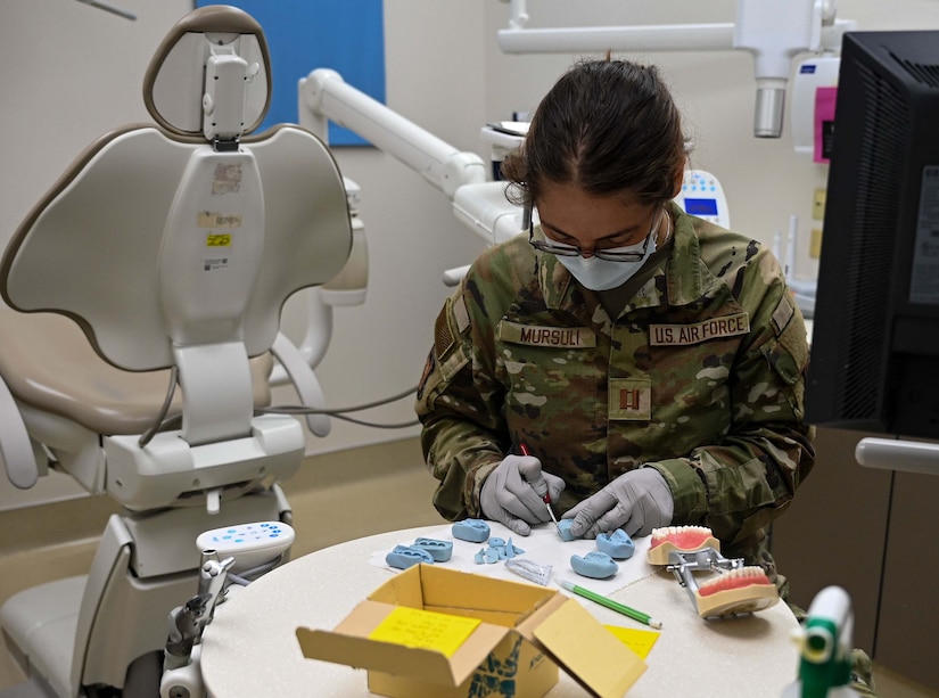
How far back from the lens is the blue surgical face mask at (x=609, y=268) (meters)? 1.86
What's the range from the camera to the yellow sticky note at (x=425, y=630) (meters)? 1.42
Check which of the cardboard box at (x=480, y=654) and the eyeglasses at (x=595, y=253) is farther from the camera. eyeglasses
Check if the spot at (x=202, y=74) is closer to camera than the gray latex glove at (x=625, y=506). No.
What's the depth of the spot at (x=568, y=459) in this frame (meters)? 1.94
